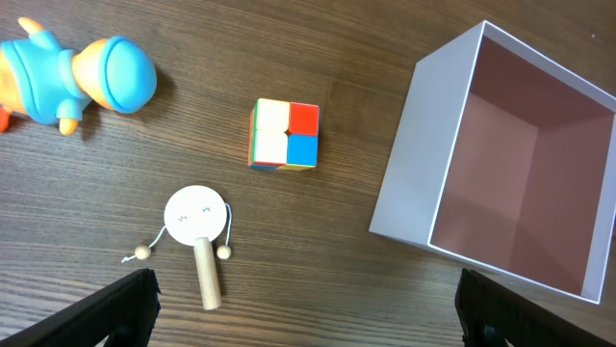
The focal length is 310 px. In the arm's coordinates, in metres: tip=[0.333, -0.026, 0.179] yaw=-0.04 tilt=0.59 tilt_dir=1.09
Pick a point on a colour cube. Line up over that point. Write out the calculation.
Colour cube: pixel (285, 134)
Where the gripper would land: (247, 226)
Gap right in the picture ~ 0.023 m
Gap up in the picture ~ 0.075 m
Picture right, in the arm's axes = (cos(yaw), sin(yaw)) = (cos(-0.04), sin(-0.04)) = (0.999, -0.040)
Picture up, in the arm's axes = (-sin(yaw), cos(yaw)) = (0.040, 0.999)
Move = gap right * picture right + gap up * picture up = 0.023 * (0.999, -0.040) + 0.075 * (0.040, 0.999) = (0.026, 0.074) m
New position = tip + move = (0.333, -0.026) + (0.026, 0.074) = (0.359, 0.048) m
Length of the move = sqrt(0.026**2 + 0.074**2) = 0.078 m
Already lined up (within 0.02 m)? 0.078 >= 0.02, so no
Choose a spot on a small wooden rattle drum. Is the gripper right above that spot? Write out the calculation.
Small wooden rattle drum: pixel (198, 222)
Where the gripper would land: (247, 226)
Gap right in the picture ~ -0.042 m
Gap up in the picture ~ 0.005 m
Picture right, in the arm's axes = (cos(yaw), sin(yaw)) = (cos(-0.04), sin(-0.04)) = (0.999, -0.040)
Picture up, in the arm's axes = (-sin(yaw), cos(yaw)) = (0.040, 0.999)
Move = gap right * picture right + gap up * picture up = -0.042 * (0.999, -0.040) + 0.005 * (0.040, 0.999) = (-0.042, 0.007) m
New position = tip + move = (0.333, -0.026) + (-0.042, 0.007) = (0.291, -0.019) m
Length of the move = sqrt((-0.042)**2 + 0.007**2) = 0.043 m
Lined up (within 0.02 m)? 0.043 >= 0.02, so no
